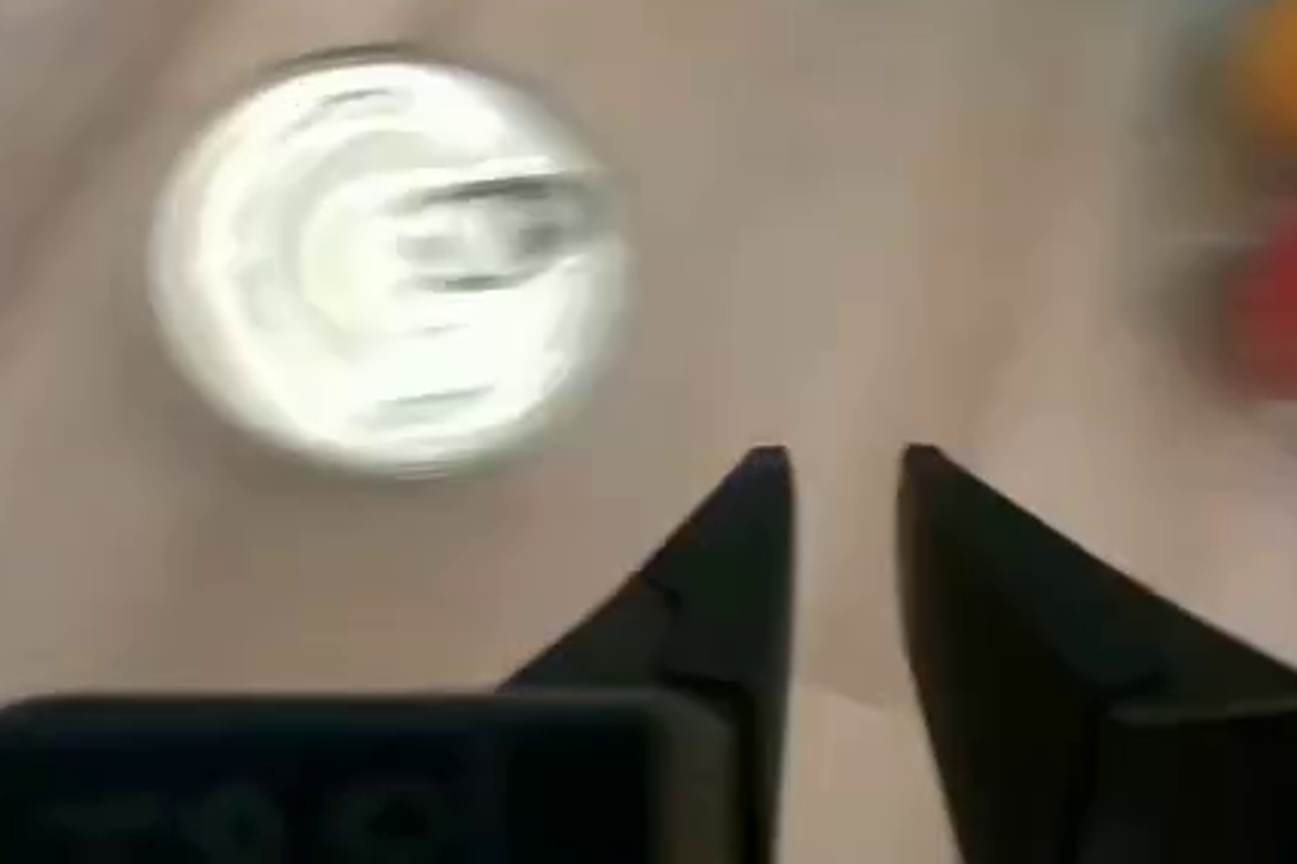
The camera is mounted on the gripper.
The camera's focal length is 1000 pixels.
- the can breadth: 103 millimeters
- estimated depth of the can: 216 millimeters
